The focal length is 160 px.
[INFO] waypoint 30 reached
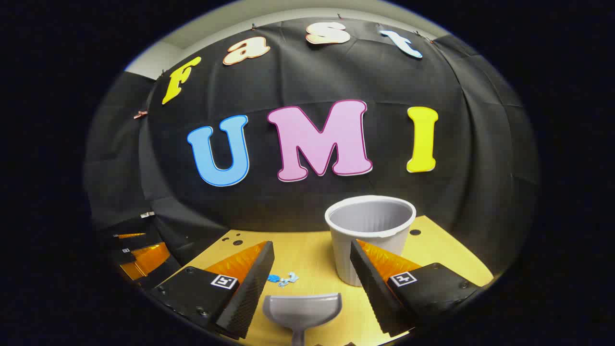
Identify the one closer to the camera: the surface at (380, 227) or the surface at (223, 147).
the surface at (380, 227)
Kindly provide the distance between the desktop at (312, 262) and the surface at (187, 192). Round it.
approx. 66 cm
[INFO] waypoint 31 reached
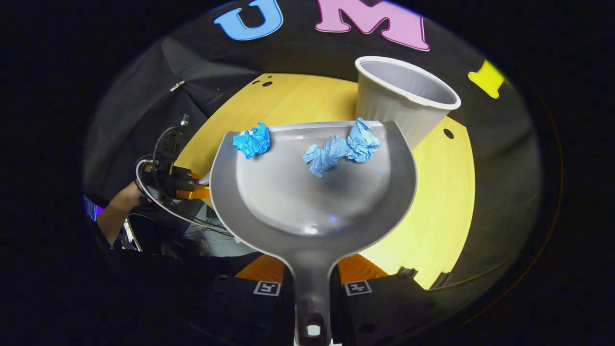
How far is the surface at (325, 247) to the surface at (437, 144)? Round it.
approx. 42 cm
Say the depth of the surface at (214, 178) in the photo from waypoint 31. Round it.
approx. 14 cm
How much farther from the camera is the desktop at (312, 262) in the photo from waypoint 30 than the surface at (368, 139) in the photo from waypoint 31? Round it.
30 cm
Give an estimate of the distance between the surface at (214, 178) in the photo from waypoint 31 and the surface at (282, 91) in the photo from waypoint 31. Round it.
approx. 46 cm
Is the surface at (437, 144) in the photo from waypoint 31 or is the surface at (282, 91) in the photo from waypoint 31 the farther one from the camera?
the surface at (282, 91) in the photo from waypoint 31
